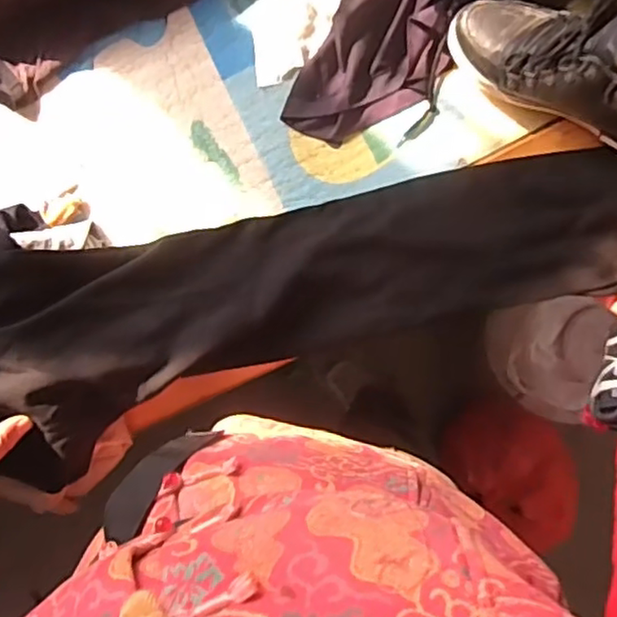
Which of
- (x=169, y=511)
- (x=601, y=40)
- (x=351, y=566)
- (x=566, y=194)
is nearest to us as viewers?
(x=351, y=566)

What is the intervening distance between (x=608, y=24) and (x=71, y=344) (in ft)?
1.64

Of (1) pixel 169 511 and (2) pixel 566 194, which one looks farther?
(2) pixel 566 194

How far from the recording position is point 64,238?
630mm

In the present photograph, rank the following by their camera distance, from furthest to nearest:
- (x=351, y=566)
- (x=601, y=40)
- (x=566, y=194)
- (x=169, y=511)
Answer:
1. (x=566, y=194)
2. (x=601, y=40)
3. (x=169, y=511)
4. (x=351, y=566)

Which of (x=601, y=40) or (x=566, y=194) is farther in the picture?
(x=566, y=194)

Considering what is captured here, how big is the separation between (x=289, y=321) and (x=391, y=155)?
7.85 inches

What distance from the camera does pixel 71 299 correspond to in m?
0.55

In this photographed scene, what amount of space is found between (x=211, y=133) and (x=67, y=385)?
30.4 centimetres

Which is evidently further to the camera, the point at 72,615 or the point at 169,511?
the point at 169,511

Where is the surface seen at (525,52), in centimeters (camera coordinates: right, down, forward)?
(18.3, -22.1, 56.4)

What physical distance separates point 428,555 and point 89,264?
402 mm

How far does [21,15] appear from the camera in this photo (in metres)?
0.65

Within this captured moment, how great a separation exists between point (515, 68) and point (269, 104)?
0.782ft

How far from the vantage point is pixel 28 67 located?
2.224 ft

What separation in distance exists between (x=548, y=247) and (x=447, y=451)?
2.267 ft

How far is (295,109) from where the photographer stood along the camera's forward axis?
2.136 feet

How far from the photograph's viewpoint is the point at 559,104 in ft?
1.88

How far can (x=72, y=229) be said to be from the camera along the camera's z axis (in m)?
0.65

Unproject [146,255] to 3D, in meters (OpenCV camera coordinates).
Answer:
(-0.150, -0.050, 0.577)

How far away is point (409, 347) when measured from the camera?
132.7 cm

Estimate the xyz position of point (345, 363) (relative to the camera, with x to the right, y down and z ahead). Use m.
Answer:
(0.067, 0.105, 1.293)

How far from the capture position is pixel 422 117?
2.120 feet
